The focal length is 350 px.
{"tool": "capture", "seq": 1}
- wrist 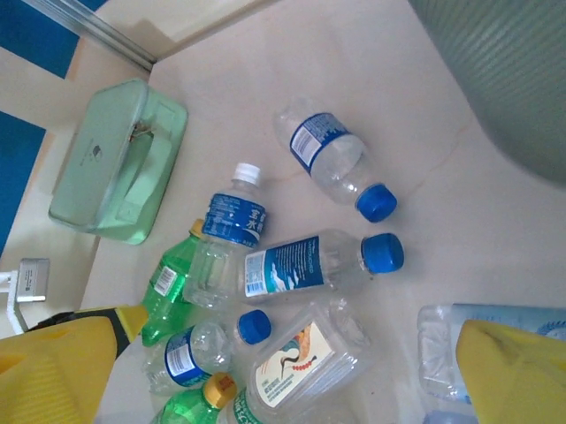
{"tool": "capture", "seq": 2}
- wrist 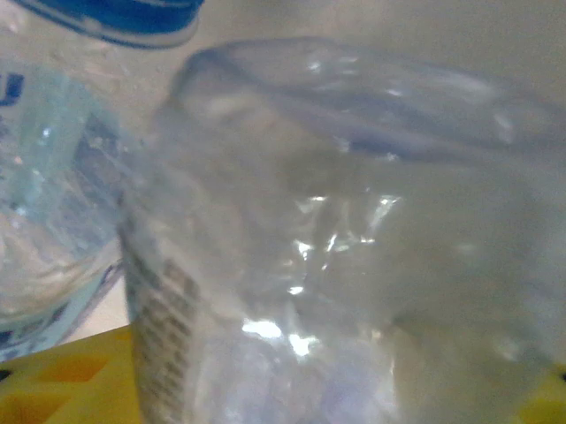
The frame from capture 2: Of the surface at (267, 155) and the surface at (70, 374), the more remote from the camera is the surface at (267, 155).
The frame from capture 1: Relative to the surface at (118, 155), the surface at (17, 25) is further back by 11 cm.
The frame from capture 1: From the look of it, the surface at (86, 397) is 8 cm from the camera.
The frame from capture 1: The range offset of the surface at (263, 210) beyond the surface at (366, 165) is 8 cm.
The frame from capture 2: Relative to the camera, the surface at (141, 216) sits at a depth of 12 cm.
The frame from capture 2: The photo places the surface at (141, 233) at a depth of 12 cm.
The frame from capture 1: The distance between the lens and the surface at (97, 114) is 61 cm.
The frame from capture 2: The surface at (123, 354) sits 7 cm from the camera.
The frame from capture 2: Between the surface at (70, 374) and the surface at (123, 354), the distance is 1 cm.
